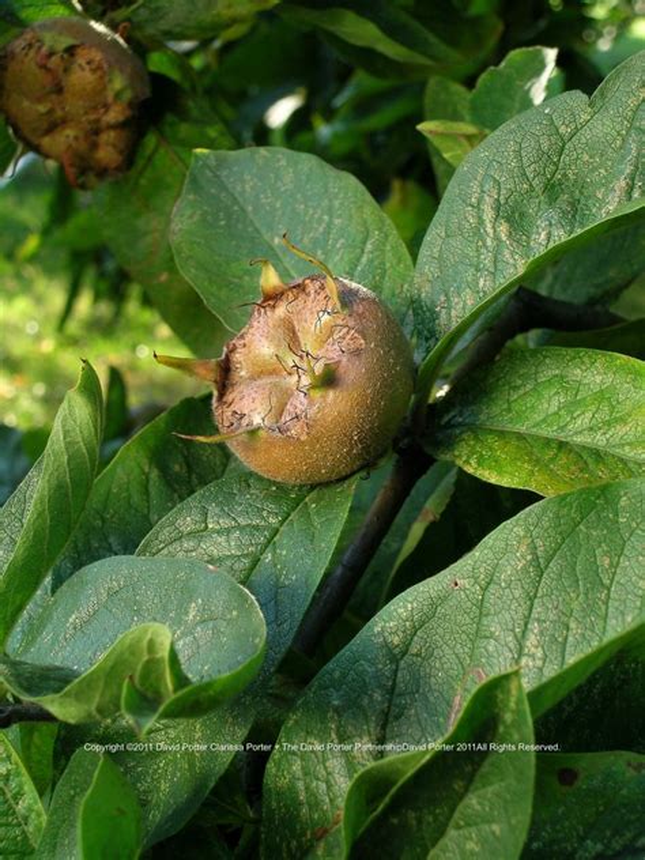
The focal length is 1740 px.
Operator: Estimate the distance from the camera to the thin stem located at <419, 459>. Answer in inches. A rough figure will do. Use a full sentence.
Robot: The thin stem located at <419, 459> has a depth from the camera of 14 inches.
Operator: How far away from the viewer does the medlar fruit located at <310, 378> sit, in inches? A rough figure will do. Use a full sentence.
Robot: The z-distance from the camera to the medlar fruit located at <310, 378> is 12 inches.
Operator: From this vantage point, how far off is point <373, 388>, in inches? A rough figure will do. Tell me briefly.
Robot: The z-distance from the camera to point <373, 388> is 13 inches.
